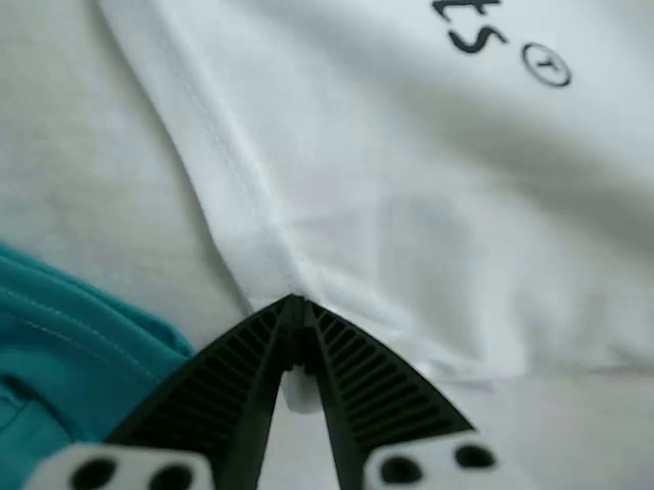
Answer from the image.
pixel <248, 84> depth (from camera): 120mm
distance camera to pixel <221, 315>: 129mm
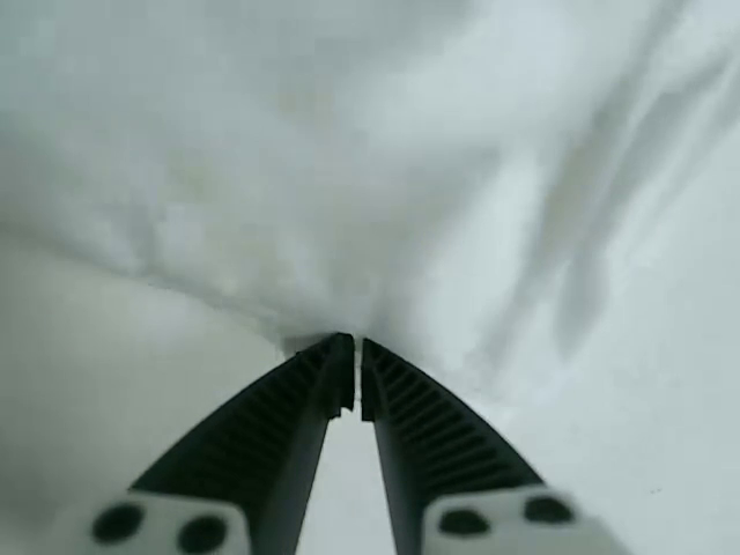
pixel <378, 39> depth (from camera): 132mm
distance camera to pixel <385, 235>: 145mm
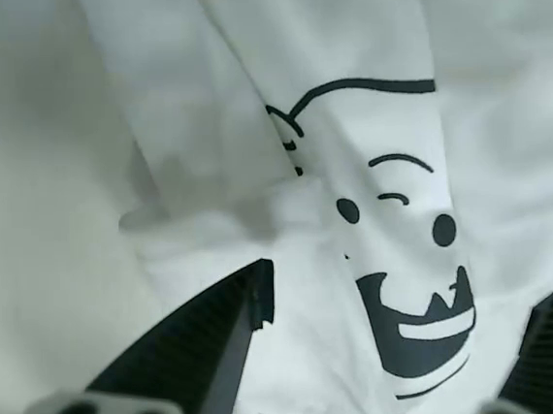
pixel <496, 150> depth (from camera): 149mm
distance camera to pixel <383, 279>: 150mm
